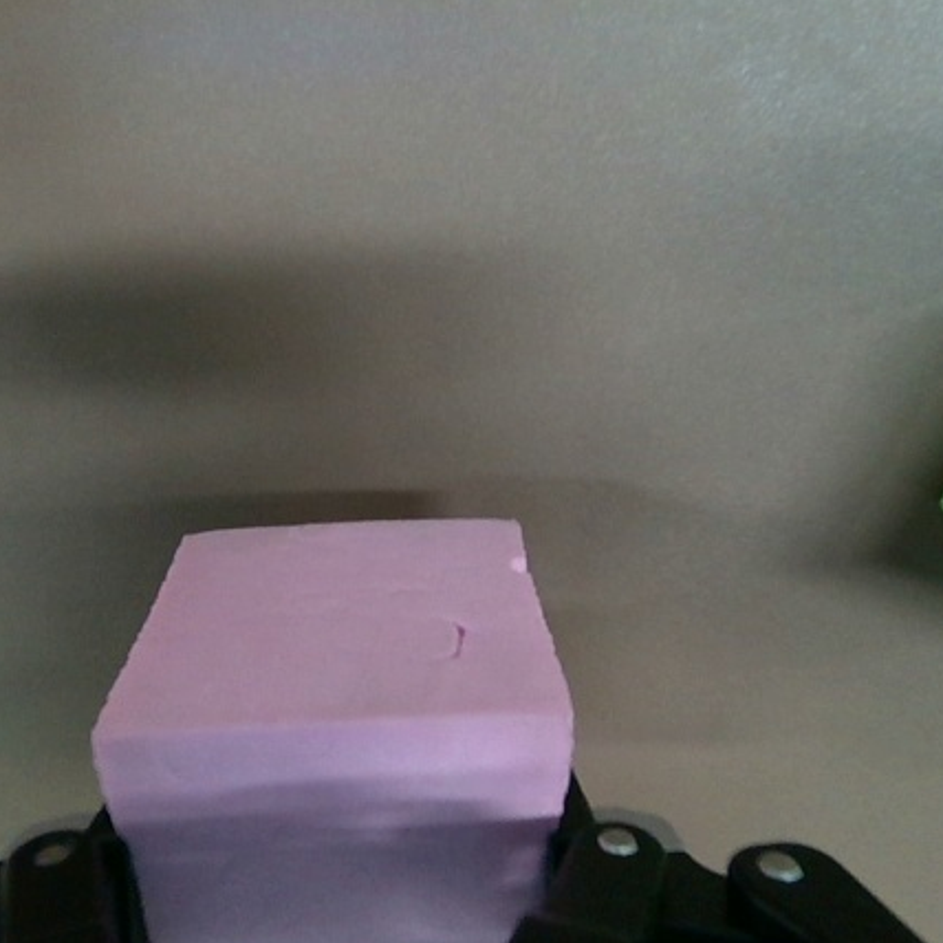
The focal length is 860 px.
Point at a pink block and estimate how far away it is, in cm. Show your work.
Location: (333, 732)
Endpoints: (93, 744), (571, 744)
Apparent span = 571 − 93 = 478 px
Physical span ≈ 6.0 cm
Distance = focal length × physical span / apparent span = 860 × 6.0 / 478 = 10.8 cm
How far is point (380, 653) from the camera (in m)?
0.118
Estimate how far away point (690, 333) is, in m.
0.180
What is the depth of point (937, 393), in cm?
17.6
